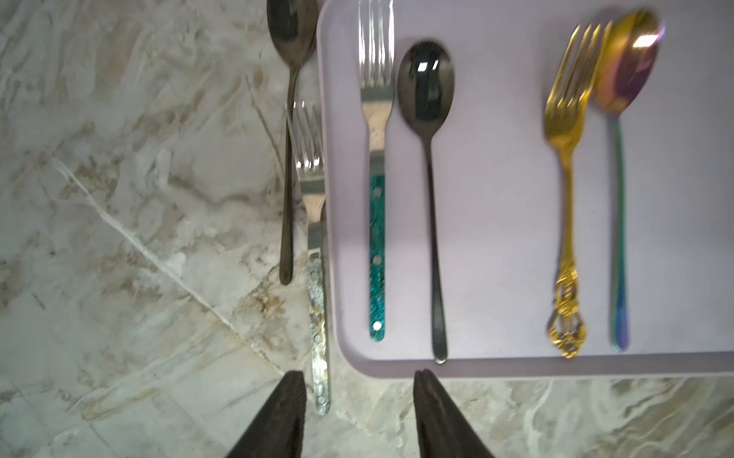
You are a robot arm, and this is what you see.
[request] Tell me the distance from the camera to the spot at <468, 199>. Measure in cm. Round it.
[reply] 19 centimetres
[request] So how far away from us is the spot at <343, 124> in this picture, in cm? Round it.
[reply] 20 centimetres
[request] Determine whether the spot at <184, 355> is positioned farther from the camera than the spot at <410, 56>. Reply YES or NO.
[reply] YES
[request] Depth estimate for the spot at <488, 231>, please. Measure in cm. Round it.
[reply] 19 centimetres
